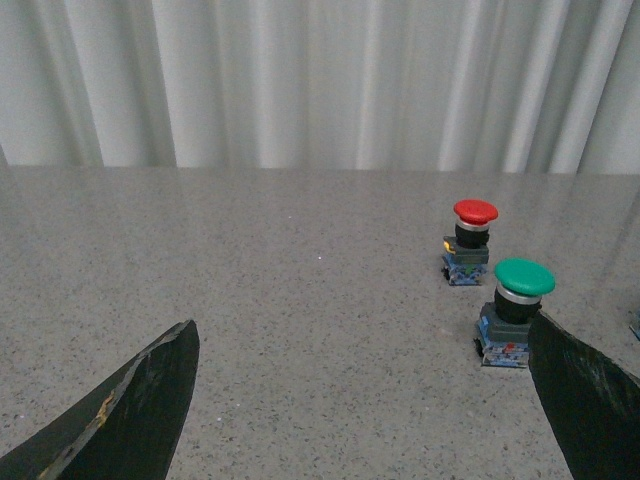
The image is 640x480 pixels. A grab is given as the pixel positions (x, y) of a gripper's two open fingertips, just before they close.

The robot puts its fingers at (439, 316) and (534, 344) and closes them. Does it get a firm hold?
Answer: No

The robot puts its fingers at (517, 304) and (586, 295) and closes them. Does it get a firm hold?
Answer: No

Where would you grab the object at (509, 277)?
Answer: [[471, 294], [561, 322]]

